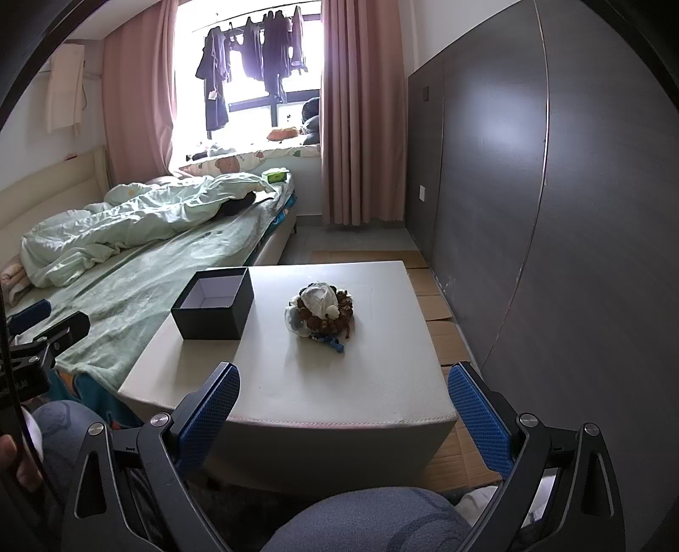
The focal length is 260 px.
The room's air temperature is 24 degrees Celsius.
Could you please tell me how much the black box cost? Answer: I'm afraid the photo can't show how much the black box cost.
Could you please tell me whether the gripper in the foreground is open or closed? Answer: The gripper is open, with its two blue-padded jaws spread wide apart.
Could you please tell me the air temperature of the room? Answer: The room's air temperature is 24 degrees Celsius.
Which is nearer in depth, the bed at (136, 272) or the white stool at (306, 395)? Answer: white stool
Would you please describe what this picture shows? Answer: It shows a bedroom with an unmade bed, clothes hanging by a bright window, a dark panelled wall, and a white padded surface holding a black box and a small bundle of white, brown and blue items, with gripper jaws in the foreground.
